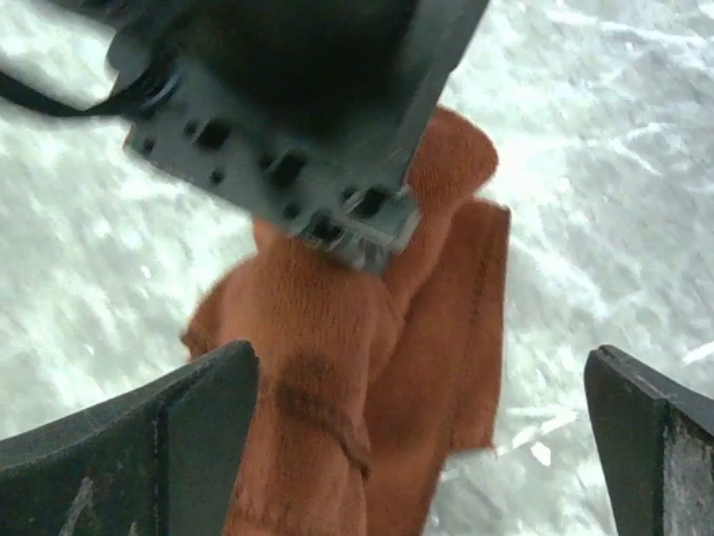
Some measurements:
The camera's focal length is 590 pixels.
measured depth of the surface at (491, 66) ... 307 millimetres
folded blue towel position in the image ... Not in this picture
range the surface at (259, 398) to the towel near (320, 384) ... 17 millimetres
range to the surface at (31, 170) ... 339 millimetres
